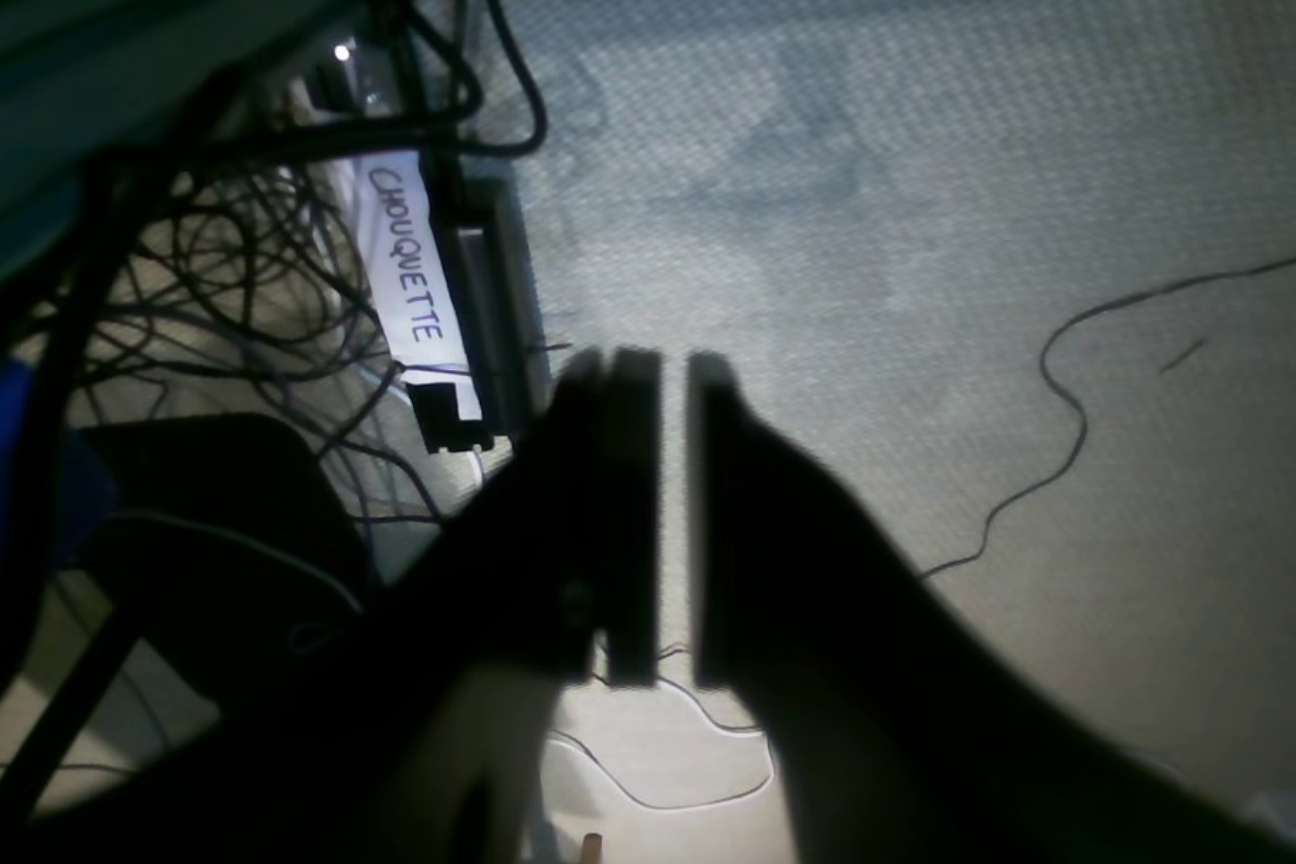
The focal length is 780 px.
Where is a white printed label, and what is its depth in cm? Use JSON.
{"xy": [408, 287], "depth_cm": 58.0}
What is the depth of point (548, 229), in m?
0.600
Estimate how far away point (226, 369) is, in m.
0.667
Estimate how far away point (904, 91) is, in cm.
54.6
